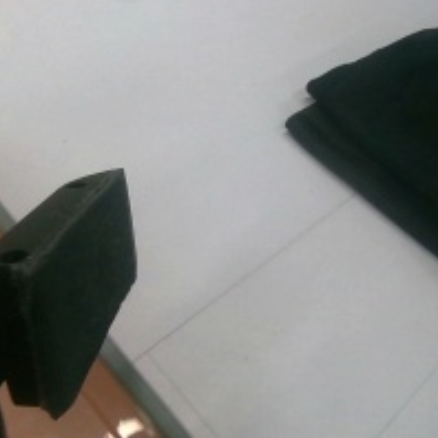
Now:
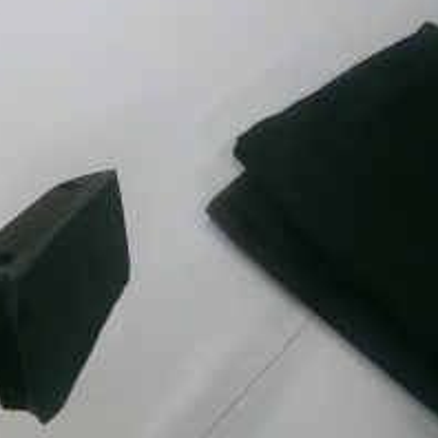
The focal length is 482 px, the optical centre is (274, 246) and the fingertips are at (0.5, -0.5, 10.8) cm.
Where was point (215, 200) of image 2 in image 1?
[291, 118]
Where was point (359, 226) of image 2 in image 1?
[393, 137]
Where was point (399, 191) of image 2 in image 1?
[422, 120]
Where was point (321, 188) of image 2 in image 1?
[368, 113]
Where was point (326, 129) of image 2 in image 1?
[372, 78]
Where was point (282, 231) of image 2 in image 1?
[339, 137]
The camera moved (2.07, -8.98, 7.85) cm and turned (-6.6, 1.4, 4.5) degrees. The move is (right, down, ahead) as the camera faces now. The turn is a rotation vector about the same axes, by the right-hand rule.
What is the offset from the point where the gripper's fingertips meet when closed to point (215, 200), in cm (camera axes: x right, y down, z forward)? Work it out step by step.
Match in image 1: (291, 118)
Lens distortion: small
Corrected for the turn = (291, 118) rotated by (6.6, -1.4, -4.5) degrees = (267, 56)
Disparity in y = 56 - 200 = -144 px
Pixels from centre = 56 - 246 = -190 px
Depth = (focal length × move down - pixels from centre × move ahead) / disparity = (482 × (-8.98) - (-190) × 7.85) / (-144) = (-4328.36 - (-1491.5)) / (-144) = -2836.86 / (-144) = 19.7 cm
Right of the camera = (x - centre x) × depth / focal length = (215 - 274) × 19.7 / 482 = -2.4 cm
Down from the camera = (y - centre y) × depth / focal length = (200 - 246) × 19.7 / 482 = -1.9 cm
Offset = (right, down, depth) - fingertips = (-2.4, -1.9, 19.7) - (0.5, -0.5, 10.8) = (-2.9, -1.4, 8.9) cm
Between the fingers? no
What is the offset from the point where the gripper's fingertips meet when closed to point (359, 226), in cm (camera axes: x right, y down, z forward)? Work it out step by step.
Match in image 1: (393, 137)
Lens distortion: small
Corrected for the turn = (393, 137) rotated by (6.6, -1.4, -4.5) degrees = (373, 69)
Disparity in y = 69 - 226 = -157 px
Pixels from centre = 69 - 246 = -177 px
Depth = (focal length × move down - pixels from centre × move ahead) / disparity = (482 × (-8.98) - (-177) × 7.85) / (-157) = (-4328.36 - (-1389.45)) / (-157) = -2938.91 / (-157) = 18.7 cm
Right of the camera = (x - centre x) × depth / focal length = (359 - 274) × 18.7 / 482 = 3.3 cm
Down from the camera = (y - centre y) × depth / focal length = (226 - 246) × 18.7 / 482 = -0.8 cm
Offset = (right, down, depth) - fingertips = (3.3, -0.8, 18.7) - (0.5, -0.5, 10.8) = (2.8, -0.3, 7.9) cm
Between the fingers? no
